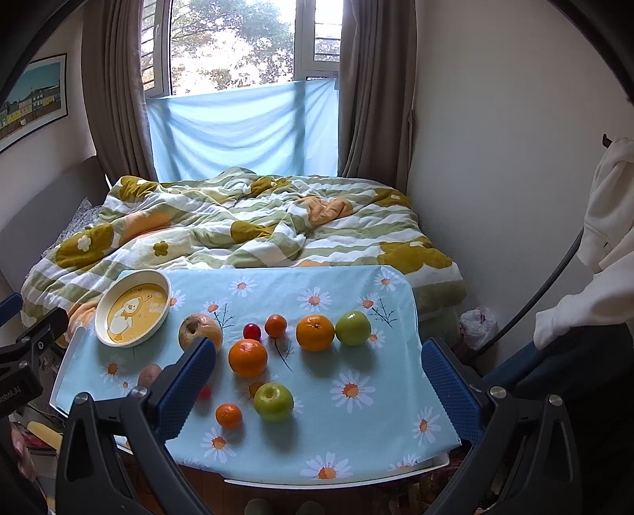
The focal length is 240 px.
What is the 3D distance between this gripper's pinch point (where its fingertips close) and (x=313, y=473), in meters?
0.233

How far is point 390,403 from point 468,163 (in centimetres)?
91.2

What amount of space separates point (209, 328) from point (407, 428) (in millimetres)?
313

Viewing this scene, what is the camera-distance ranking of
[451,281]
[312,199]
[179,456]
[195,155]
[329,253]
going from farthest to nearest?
[195,155] > [312,199] > [329,253] > [451,281] > [179,456]

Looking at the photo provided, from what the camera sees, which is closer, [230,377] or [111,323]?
[230,377]

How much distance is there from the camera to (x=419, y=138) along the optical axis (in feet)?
3.678

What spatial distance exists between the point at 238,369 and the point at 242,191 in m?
1.047

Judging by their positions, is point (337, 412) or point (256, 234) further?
point (256, 234)

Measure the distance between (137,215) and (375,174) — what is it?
1.365 meters

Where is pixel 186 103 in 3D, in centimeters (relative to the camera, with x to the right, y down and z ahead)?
(-86.0, -109.1, 113.9)

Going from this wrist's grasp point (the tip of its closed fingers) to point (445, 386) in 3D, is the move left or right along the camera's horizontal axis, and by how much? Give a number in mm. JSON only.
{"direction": "right", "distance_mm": 53}

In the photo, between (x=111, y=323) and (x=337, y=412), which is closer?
(x=337, y=412)

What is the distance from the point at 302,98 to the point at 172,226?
3.554 ft

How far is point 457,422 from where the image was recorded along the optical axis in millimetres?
70

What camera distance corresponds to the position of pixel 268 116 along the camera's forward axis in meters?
1.298

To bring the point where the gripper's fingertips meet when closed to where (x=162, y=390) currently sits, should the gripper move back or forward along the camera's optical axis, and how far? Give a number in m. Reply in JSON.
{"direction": "back", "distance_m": 0.063}

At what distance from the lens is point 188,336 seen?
1.023 ft

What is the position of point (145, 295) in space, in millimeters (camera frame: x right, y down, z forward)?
(-367, 53, 422)

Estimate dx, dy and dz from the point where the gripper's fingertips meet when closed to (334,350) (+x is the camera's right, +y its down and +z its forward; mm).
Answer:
(26, 88, 239)

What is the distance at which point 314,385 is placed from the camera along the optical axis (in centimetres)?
32.3

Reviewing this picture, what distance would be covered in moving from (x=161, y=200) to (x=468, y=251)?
51.77 inches

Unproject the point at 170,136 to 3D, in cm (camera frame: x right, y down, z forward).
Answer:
(-101.7, -92.5, 126.5)

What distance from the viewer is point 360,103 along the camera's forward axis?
1123 mm

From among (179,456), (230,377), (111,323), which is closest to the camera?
(179,456)

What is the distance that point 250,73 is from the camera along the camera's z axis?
1110 millimetres

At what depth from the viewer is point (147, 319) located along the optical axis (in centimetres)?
37.9

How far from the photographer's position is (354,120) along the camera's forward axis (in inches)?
48.38
